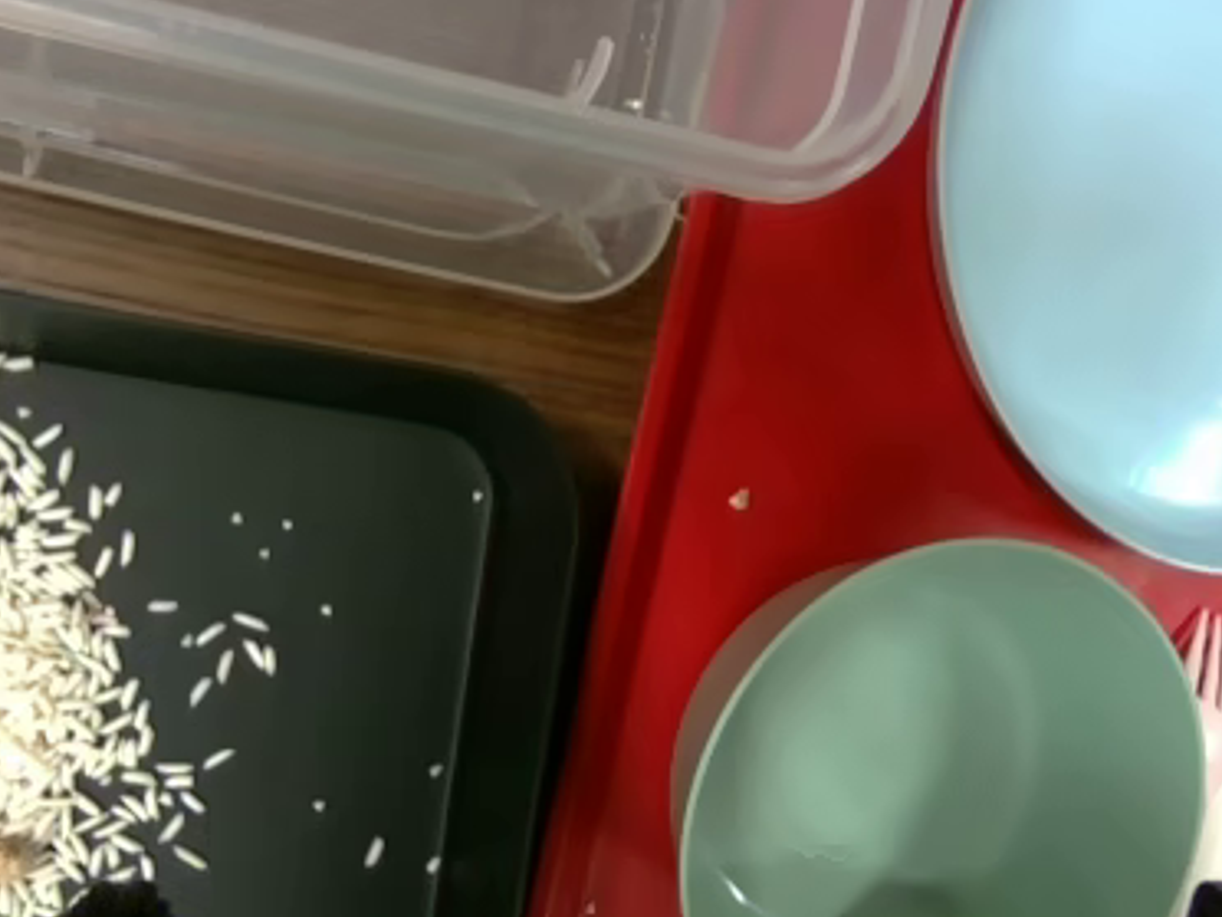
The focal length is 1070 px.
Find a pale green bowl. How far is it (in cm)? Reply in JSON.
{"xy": [941, 757], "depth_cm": 26.2}
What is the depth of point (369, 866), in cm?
22.4
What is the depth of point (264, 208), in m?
0.198
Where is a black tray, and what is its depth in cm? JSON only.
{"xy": [372, 448], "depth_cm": 21.1}
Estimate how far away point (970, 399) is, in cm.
25.1
